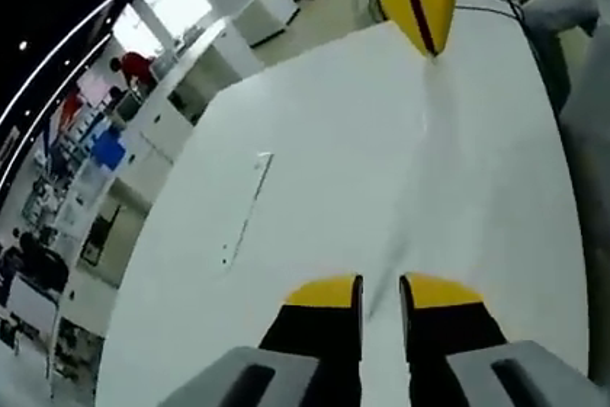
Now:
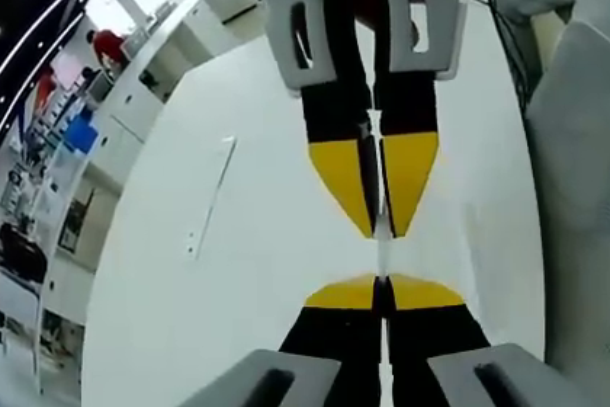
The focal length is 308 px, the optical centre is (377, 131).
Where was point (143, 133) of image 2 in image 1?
[171, 152]
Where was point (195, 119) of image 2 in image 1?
[229, 137]
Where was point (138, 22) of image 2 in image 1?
[166, 45]
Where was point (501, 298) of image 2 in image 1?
[544, 300]
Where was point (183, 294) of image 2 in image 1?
[214, 305]
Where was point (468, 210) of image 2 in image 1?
[509, 215]
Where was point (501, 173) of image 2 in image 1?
[540, 179]
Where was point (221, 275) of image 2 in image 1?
[255, 286]
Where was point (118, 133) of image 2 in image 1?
[146, 151]
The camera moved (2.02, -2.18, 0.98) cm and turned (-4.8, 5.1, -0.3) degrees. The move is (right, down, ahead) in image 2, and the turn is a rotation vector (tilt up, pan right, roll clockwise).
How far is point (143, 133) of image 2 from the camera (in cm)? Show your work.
In image 1: (171, 152)
Lens distortion: too large to triangulate
Estimated depth ≈ 198.7 cm
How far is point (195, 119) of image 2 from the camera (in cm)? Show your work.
In image 1: (229, 137)
Lens distortion: too large to triangulate
Estimated depth ≈ 81.6 cm
